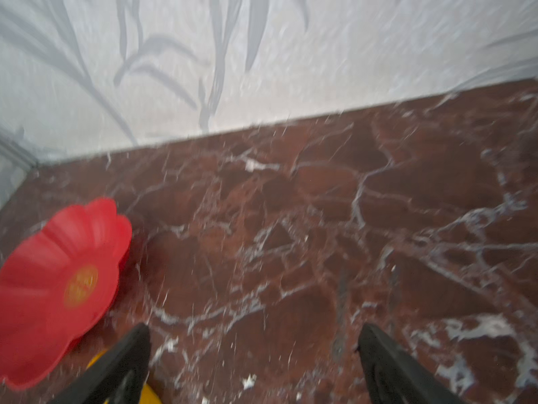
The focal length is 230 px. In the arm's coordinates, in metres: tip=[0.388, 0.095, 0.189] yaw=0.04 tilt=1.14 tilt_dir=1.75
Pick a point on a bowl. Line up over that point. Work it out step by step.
Bowl: at (52, 290)
Where the gripper would land: (302, 366)
Error right in the image ≈ -0.395 m
Error up in the image ≈ 0.110 m
Image right, in the arm's axes = (cos(yaw), sin(yaw)) = (cos(0.04), sin(0.04)) = (0.999, 0.040)
Image up, in the arm's axes = (-sin(yaw), cos(yaw)) = (-0.040, 0.999)
Move = error right * image right + error up * image up = -0.395 * (0.999, 0.040) + 0.110 * (-0.040, 0.999) = (-0.399, 0.094) m
Goal = tip + move = (0.388, 0.095) + (-0.399, 0.094) = (-0.011, 0.189) m
Distance to move = sqrt((-0.399)^2 + 0.094^2) = 0.410 m
Already lined up (within 0.02 m)? 0.410 >= 0.02, so no
